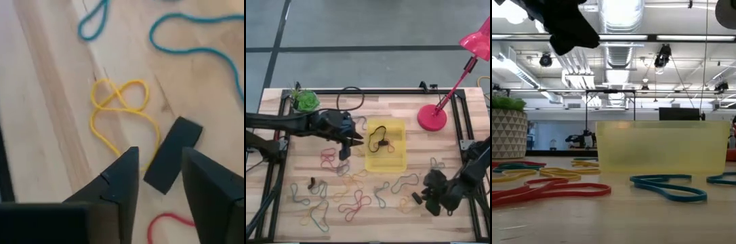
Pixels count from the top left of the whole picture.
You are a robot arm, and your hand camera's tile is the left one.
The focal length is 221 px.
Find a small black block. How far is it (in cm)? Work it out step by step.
Location: (172, 154)
Edge pixels: (154, 186), (191, 121)
Span in pixels = sqrt((191 - 154)^2 + (186 - 121)^2) = 75 px
Actual span ≈ 5.4 cm
Distance from the camera = focal length * actual span / span in pixels = 221 * 5.4 / 75 = 15.9 cm
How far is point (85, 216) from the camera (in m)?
0.033
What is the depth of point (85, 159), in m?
0.201
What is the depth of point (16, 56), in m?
0.264
